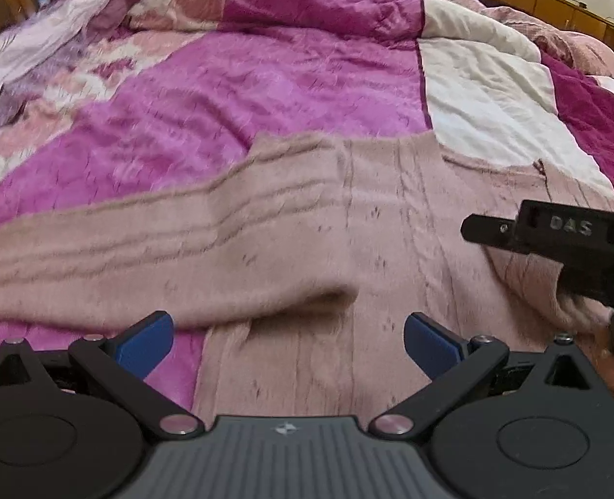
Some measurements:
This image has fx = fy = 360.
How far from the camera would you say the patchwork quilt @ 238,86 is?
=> Approximately 43.0cm.
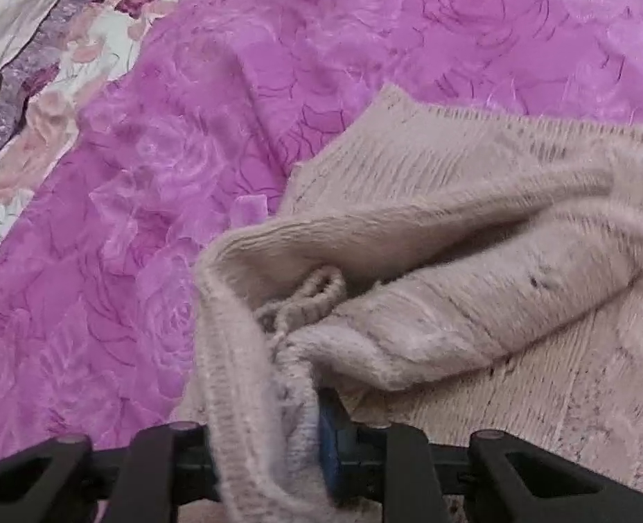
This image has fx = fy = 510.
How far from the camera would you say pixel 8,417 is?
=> Approximately 28.1cm.
